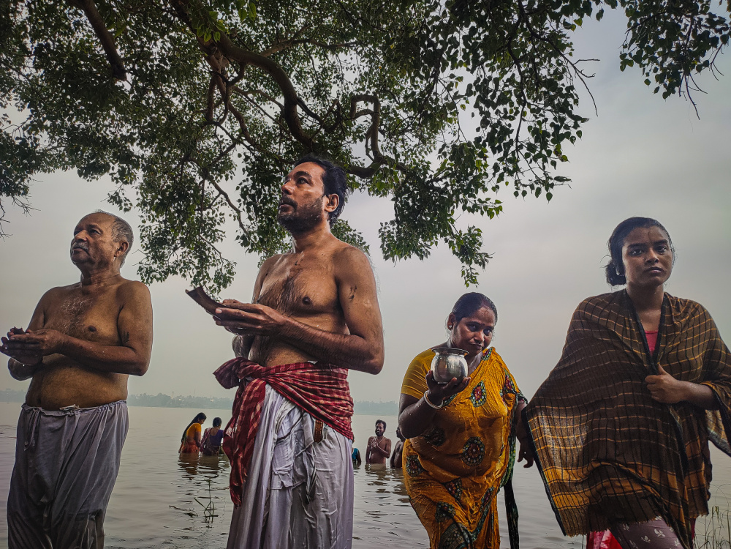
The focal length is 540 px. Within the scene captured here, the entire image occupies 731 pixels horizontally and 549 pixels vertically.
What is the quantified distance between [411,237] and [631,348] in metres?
4.15

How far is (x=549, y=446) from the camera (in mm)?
3201

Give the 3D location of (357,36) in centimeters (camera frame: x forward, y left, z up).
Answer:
(720, 11, 316)

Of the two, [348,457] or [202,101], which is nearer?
[348,457]

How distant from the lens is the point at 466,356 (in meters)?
3.88

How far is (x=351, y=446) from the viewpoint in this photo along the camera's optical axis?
2.56 m

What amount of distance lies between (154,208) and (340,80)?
336cm

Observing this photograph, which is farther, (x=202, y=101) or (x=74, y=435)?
(x=202, y=101)

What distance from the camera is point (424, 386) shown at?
12.3ft

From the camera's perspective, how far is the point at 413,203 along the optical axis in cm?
666

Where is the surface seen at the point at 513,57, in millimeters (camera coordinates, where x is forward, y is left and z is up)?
(4434, -1213, 1776)

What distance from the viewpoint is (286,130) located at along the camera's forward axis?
801 centimetres

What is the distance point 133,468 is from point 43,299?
10.4 meters

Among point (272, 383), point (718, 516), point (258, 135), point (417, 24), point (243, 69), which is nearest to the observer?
point (272, 383)

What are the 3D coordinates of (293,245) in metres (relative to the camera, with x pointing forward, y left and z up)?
(3.05, 0.41, 0.16)

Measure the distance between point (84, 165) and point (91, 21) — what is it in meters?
2.54

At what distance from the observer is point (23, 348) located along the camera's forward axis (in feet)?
10.2

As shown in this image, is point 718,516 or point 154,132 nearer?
point 718,516

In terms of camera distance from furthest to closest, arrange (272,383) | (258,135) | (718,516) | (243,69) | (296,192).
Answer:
1. (258,135)
2. (243,69)
3. (718,516)
4. (296,192)
5. (272,383)

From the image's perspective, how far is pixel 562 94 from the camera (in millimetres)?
4656

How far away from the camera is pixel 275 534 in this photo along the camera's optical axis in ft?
7.11

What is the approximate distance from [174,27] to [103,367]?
512 centimetres

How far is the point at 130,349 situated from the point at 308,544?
1872 mm
